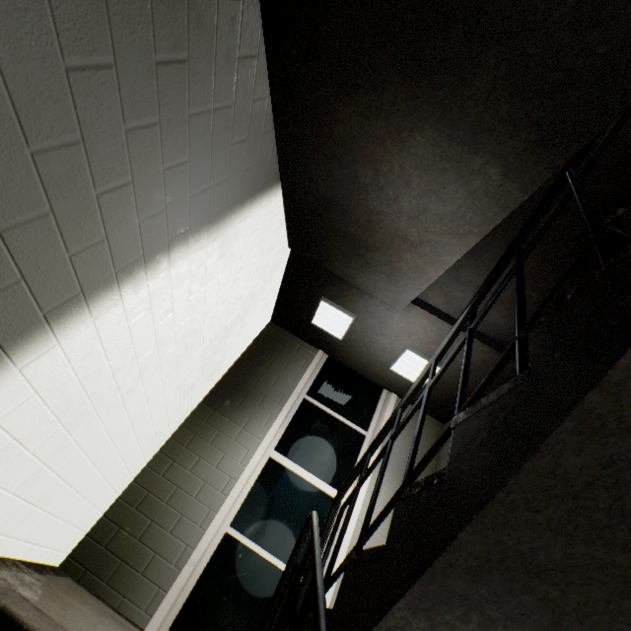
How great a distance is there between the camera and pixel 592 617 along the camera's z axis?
67cm

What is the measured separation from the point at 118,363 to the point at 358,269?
7.35 ft

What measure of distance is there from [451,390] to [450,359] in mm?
2989

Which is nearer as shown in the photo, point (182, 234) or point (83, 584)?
point (182, 234)

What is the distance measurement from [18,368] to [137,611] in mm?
2581

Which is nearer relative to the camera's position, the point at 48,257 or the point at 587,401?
the point at 587,401

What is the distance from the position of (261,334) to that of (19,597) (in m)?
3.45

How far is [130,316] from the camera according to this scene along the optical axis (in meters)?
1.76

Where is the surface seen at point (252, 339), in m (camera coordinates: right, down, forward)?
(-0.90, 0.35, 4.55)

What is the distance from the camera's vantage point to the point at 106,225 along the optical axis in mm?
1303

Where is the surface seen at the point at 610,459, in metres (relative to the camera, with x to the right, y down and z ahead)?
(0.56, 0.27, 0.60)

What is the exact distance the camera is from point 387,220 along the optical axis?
228 cm

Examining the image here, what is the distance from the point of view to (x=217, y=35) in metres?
1.30

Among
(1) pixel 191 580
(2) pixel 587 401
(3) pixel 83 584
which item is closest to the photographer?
(2) pixel 587 401

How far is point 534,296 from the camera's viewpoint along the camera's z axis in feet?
10.7

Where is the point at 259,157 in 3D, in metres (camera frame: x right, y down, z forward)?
(-0.37, -1.05, 2.10)

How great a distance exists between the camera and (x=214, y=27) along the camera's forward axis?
4.16 ft

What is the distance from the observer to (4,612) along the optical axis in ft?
4.07

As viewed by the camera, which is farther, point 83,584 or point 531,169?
point 83,584

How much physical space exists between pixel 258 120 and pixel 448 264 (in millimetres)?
1610

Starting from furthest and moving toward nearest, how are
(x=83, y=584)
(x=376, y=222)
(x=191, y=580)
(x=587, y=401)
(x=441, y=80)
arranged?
(x=191, y=580), (x=83, y=584), (x=376, y=222), (x=441, y=80), (x=587, y=401)

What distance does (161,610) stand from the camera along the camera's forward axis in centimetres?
261

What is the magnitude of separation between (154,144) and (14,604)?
2016 mm
